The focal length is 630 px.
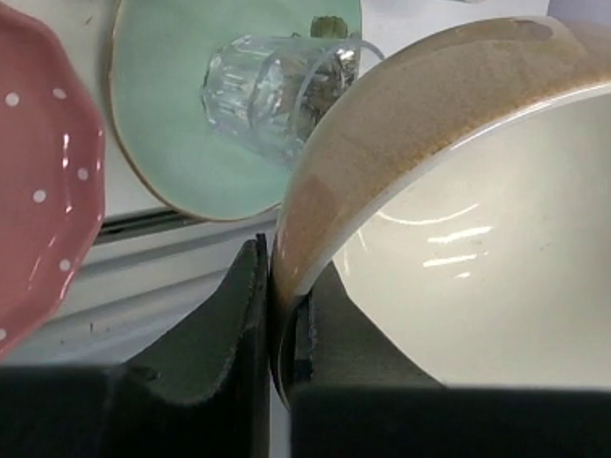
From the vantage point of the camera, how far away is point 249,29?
386mm

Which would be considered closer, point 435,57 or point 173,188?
point 435,57

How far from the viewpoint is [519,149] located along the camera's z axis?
167mm

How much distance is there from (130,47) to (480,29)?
24.7 centimetres

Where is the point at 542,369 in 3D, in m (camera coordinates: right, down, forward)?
(0.066, 0.039, 0.179)

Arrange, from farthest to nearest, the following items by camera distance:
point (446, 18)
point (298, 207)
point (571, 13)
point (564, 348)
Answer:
point (571, 13) → point (446, 18) → point (564, 348) → point (298, 207)

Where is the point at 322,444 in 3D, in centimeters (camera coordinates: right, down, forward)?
(0.1, 1.0, 3.2)

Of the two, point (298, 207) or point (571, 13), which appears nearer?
point (298, 207)

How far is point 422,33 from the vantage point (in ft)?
1.73

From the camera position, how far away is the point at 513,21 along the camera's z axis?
0.389 ft

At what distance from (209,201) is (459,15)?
313 mm

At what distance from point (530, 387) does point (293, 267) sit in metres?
0.08

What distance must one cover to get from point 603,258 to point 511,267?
0.03 metres

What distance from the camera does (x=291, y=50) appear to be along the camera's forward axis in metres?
0.34

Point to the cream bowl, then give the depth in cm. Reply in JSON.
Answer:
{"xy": [577, 224], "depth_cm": 17.4}

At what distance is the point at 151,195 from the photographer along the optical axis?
384 mm

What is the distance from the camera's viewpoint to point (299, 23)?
0.41 metres

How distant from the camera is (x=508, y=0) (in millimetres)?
614
